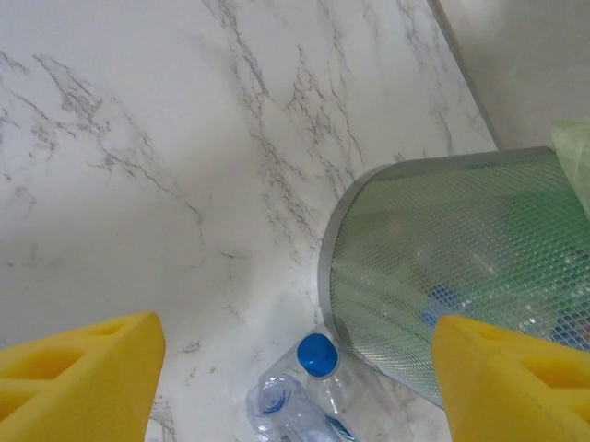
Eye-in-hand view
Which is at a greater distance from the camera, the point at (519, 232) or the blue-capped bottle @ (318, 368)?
the blue-capped bottle @ (318, 368)
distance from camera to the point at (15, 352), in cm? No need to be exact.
7 centimetres
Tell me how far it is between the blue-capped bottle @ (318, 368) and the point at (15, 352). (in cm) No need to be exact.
25 centimetres
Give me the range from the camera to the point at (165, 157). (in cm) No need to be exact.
24 centimetres
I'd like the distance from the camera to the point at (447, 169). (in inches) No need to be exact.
11 inches
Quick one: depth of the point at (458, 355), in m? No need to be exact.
0.08 metres
